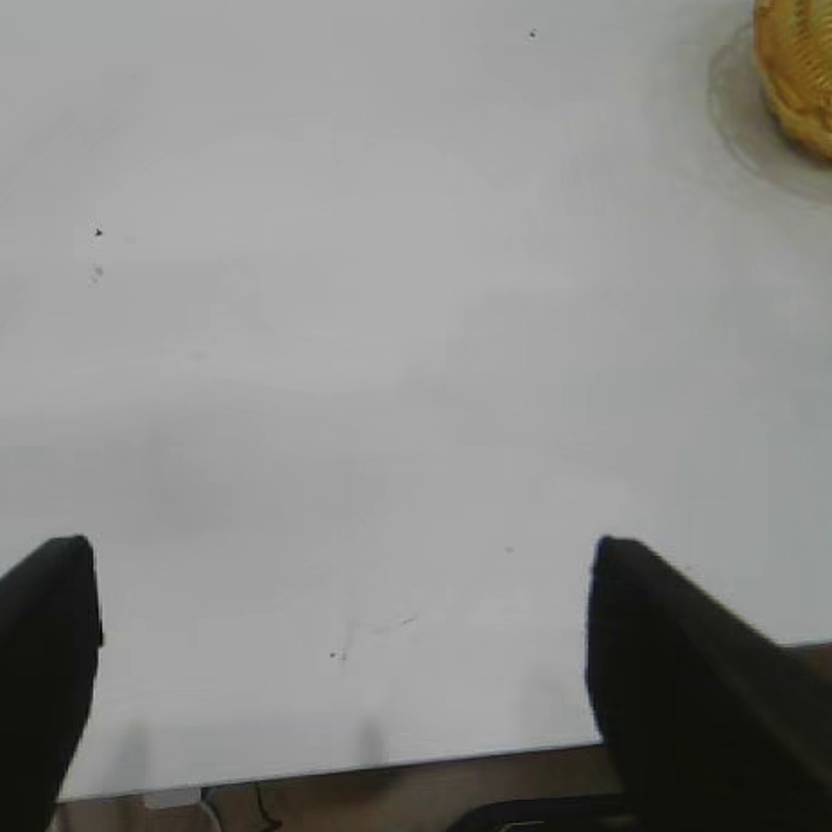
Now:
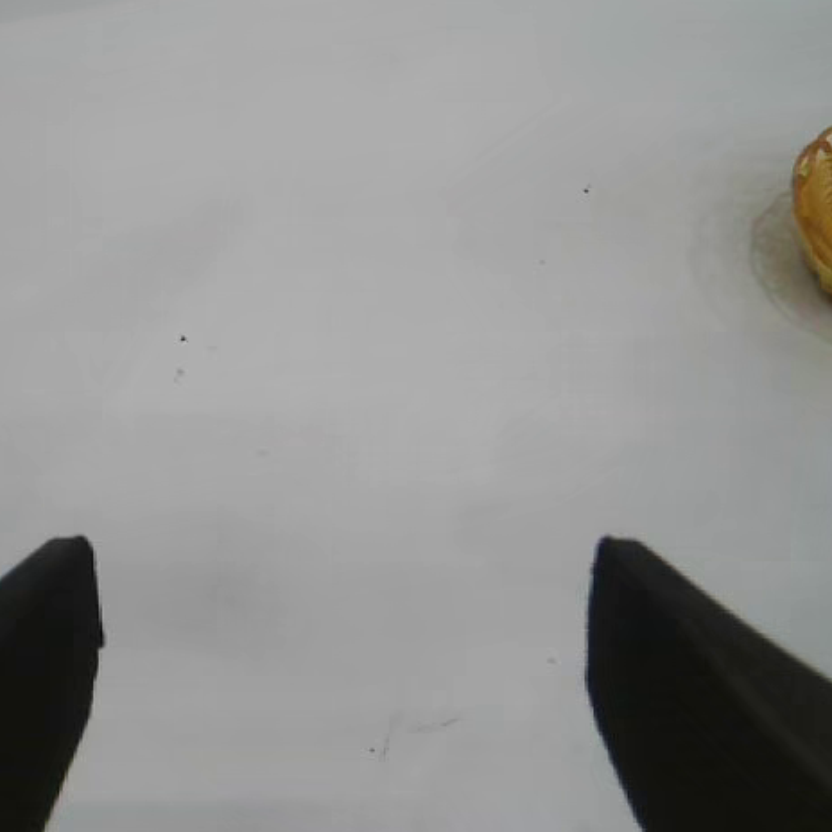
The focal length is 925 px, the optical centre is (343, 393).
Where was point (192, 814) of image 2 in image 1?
[152, 734]
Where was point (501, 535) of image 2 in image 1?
[453, 423]
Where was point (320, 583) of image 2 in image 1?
[267, 488]
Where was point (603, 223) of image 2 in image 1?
[550, 70]
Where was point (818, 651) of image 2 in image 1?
[777, 520]
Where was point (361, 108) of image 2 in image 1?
out of view
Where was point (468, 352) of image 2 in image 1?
[411, 226]
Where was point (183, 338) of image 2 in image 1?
[99, 232]
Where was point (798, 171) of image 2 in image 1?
[760, 1]
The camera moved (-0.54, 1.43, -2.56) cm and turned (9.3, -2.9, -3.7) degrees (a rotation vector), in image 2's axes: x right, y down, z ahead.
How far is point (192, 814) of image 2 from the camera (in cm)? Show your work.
Match in image 1: (152, 734)
Lens distortion: small
With the camera's turn undone = (152, 734) rotated by (-9.3, 2.9, 3.7) degrees = (160, 899)
Disparity in y = 899 − 814 = 85 px
Pixels from centre = 899 − 393 = 506 px
Depth = (focal length × move down − pixels from centre × move ahead) / disparity = (925 × 1.43 − 506 × (-2.56)) / 85 = (1322.75 − (-1295.36)) / 85 = 2618.11 / 85 = 30.8 cm
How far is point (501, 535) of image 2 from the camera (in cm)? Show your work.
Match in image 1: (453, 423)
Lens distortion: small
With the camera's turn undone = (453, 423) rotated by (-9.3, 2.9, 3.7) degrees = (496, 585)
Disparity in y = 585 − 535 = 50 px
Pixels from centre = 585 − 393 = 192 px
Depth = (focal length × move down − pixels from centre × move ahead) / disparity = (925 × 1.43 − 192 × (-2.56)) / 50 = (1322.75 − (-491.52)) / 50 = 1814.27 / 50 = 36.3 cm
